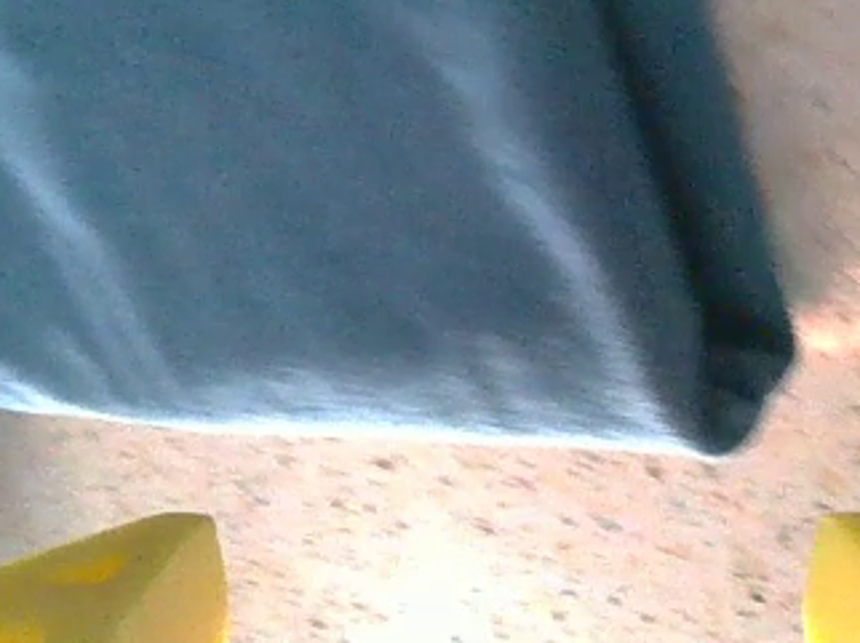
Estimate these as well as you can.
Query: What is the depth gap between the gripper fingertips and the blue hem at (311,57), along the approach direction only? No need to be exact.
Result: 3 inches
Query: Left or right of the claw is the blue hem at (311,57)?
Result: Left
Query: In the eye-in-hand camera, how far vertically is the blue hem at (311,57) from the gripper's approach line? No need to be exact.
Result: 1 inch up
